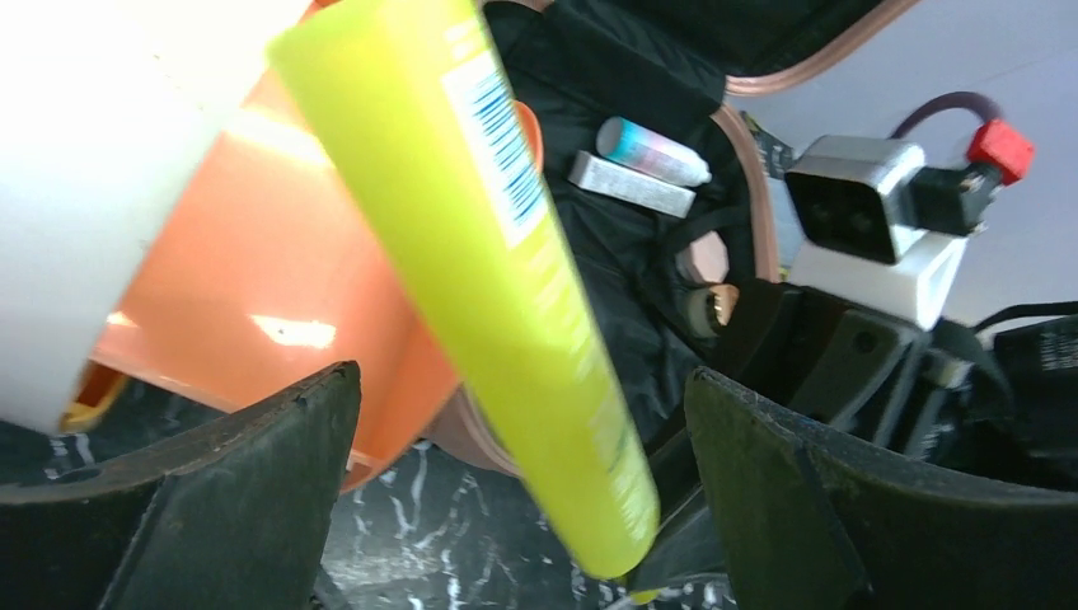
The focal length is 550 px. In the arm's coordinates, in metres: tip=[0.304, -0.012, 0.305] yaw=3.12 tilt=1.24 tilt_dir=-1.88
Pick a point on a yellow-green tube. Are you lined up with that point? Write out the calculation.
Yellow-green tube: pixel (509, 292)
Going straight down, the gripper lands at: (520, 375)
Error right in the picture ≈ -0.023 m
Error up in the picture ≈ 0.014 m
Picture right, in the arm's axes = (cos(yaw), sin(yaw)) = (cos(3.12), sin(3.12)) = (-1.000, 0.022)
Picture up, in the arm's axes = (-sin(yaw), cos(yaw)) = (-0.022, -1.000)
Move = error right × picture right + error up × picture up = -0.023 × (-1.000, 0.022) + 0.014 × (-0.022, -1.000) = (0.023, -0.015) m
Goal = tip + move = (0.304, -0.012) + (0.023, -0.015) = (0.327, -0.027) m
Length of the move = √(0.023² + (-0.015)²) = 0.027 m
Lined up (within 0.02 m)? 0.027 ≥ 0.02, so no
